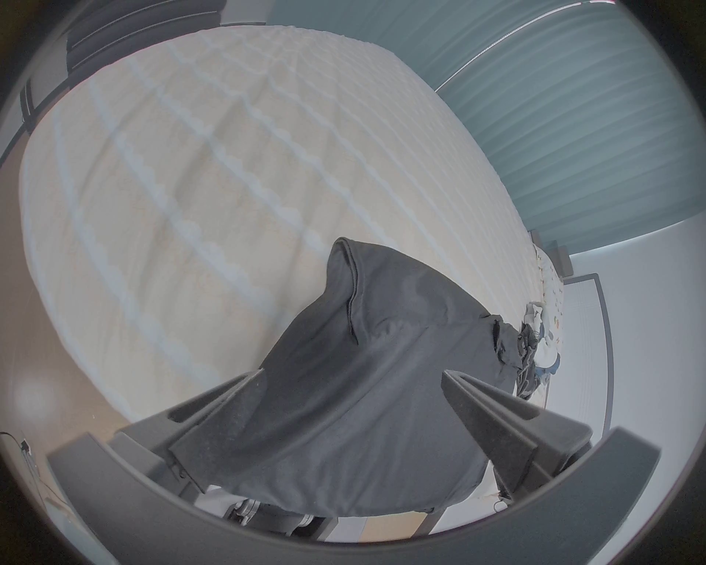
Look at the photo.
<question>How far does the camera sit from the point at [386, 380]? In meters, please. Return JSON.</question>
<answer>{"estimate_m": 0.194}</answer>
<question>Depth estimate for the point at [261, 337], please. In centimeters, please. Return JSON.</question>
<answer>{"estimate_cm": 14.4}</answer>
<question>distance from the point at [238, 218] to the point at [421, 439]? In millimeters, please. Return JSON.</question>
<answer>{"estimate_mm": 338}</answer>
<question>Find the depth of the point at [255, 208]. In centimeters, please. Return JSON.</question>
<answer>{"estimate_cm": 16.1}</answer>
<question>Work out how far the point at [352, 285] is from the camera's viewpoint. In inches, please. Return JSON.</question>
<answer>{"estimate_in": 7.7}</answer>
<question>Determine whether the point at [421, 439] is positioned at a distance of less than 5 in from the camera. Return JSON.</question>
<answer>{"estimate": false}</answer>
